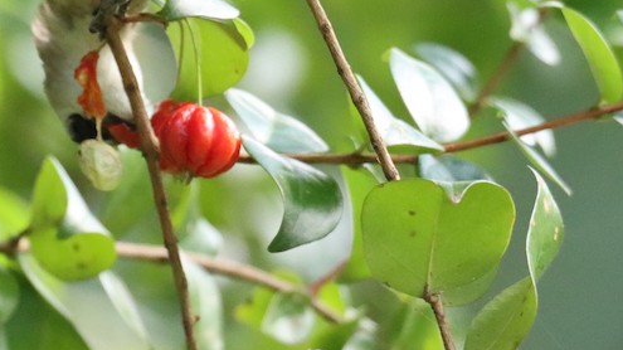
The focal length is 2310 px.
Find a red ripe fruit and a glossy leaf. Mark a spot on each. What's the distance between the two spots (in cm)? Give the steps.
Red ripe fruit: at (194, 139), depth ~ 62.9 cm
Glossy leaf: at (436, 237), depth ~ 56.2 cm
Difference in the image plane ~ 6.0 cm
Depth difference = 62.9 - 56.2 = 6.7 cm
Distance = sqrt(difference in the image plane**2 + depth difference**2) = sqrt(6.0**2 + 6.7**2) = 9.0 cm
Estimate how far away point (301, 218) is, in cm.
59.9
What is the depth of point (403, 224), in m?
0.562
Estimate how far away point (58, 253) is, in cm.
66.5
